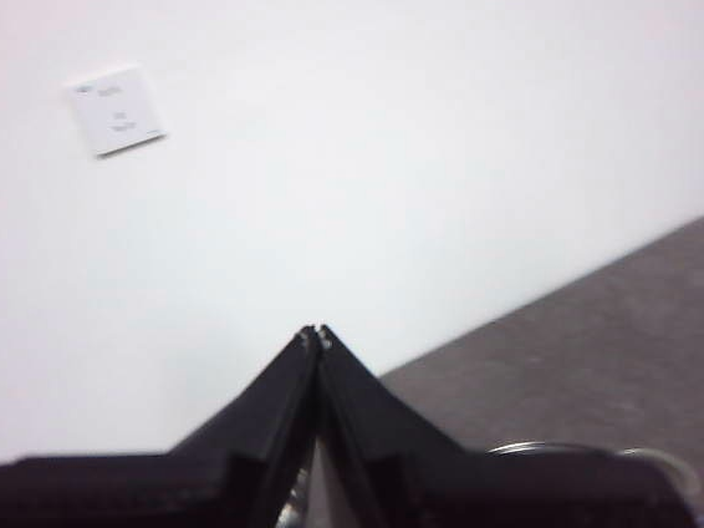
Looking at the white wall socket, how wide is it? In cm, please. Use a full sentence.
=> The white wall socket has a width of 8.9 cm.
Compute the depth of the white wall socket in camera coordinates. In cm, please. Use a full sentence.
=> The distance from the camera to the white wall socket is 68.5 cm.
